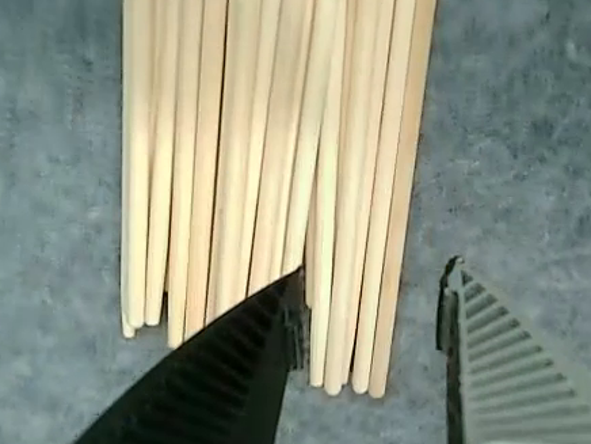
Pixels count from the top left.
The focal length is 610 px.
Given 30 centimeters, is the spot at pixel (91, 367) nearer the camera than that?
Answer: yes
depth of the spot at pixel (296, 167)
(in cm) Round it.
Answer: 17 centimeters
Estimate the camera's range to the spot at pixel (61, 95). (in cm) Round it.
Answer: 17 centimeters
Hey, which is nearer the camera, the spot at pixel (578, 376) or the spot at pixel (222, 35)?
Answer: the spot at pixel (578, 376)
Tell me the distance from the camera to the spot at pixel (571, 137). (in cm) Round it.
Answer: 17 centimeters
Is the spot at pixel (477, 37) less than 7.9 centimeters out from the lens?
Answer: no
